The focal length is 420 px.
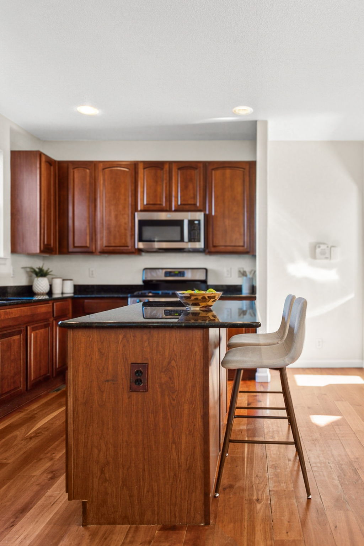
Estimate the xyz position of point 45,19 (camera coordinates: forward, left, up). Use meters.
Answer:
(2.43, 0.80, 1.49)

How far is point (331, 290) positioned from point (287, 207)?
106cm

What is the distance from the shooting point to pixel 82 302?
4.28 metres

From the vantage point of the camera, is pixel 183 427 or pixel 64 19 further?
pixel 64 19

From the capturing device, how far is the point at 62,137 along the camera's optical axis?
4.66 metres

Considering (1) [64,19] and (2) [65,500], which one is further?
(1) [64,19]

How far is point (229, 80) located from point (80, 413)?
2631mm

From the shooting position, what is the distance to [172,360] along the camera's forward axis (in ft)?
5.53

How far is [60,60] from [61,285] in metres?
2.38

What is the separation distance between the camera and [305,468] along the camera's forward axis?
194cm

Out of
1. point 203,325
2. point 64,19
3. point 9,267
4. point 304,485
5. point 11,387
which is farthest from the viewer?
point 9,267

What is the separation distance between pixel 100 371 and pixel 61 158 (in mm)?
3734

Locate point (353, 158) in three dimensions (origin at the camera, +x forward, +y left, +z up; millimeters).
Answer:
(4699, -1945, 1302)

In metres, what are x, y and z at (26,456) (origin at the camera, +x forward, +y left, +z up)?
(2.35, 0.88, -1.04)

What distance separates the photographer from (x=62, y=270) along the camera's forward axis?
487 centimetres

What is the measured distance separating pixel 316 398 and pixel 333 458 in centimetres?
116

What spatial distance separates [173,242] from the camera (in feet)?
14.9

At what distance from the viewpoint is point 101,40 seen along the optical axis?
2.64 metres

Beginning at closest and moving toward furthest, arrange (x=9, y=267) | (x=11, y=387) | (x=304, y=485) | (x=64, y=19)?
(x=304, y=485), (x=64, y=19), (x=11, y=387), (x=9, y=267)

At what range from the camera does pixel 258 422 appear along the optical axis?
9.36ft

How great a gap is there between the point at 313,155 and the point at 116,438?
159 inches

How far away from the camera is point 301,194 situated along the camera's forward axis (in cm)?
472

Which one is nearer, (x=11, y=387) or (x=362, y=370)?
(x=11, y=387)
